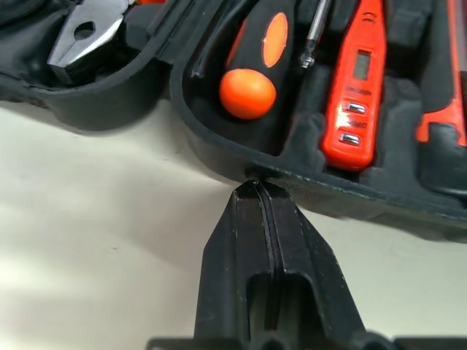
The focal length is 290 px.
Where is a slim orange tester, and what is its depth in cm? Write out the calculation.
Location: (354, 87)
Edge pixels: (332, 81), (381, 87)
Size in pixels = √((381 - 332)² + (87 - 81)²) = 49 px
True size ≈ 1.8 cm
Depth = focal length · true size / size in pixels = 290 · 1.8 / 49 = 10.7 cm
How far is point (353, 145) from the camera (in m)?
0.094
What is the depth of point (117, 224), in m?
0.098
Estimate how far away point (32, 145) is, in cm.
10.9
